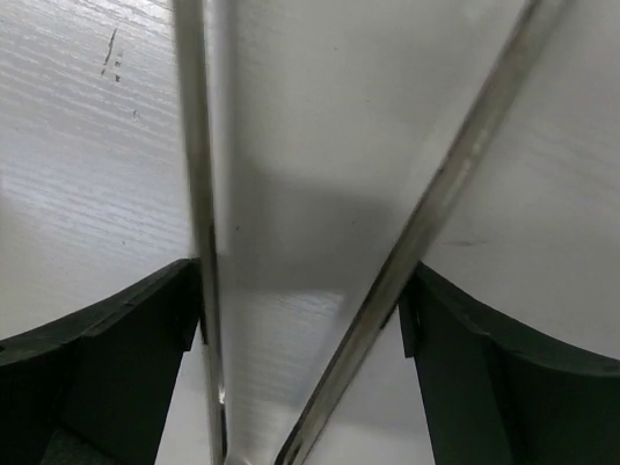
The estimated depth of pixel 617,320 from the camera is 15.7 cm.
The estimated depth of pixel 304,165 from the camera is 13.8 cm.
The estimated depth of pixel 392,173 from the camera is 13.8 cm.
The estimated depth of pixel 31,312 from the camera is 15.9 cm.
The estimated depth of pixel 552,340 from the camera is 8.5 cm.
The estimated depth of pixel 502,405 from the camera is 7.3 cm.
